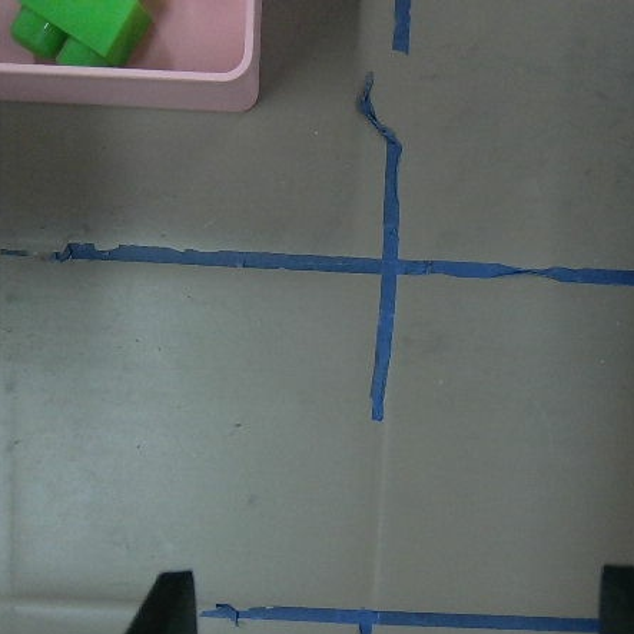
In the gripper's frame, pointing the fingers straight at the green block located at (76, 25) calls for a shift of 16.7 cm to the left and 21.5 cm up.
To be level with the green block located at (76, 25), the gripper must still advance 24.5 cm.
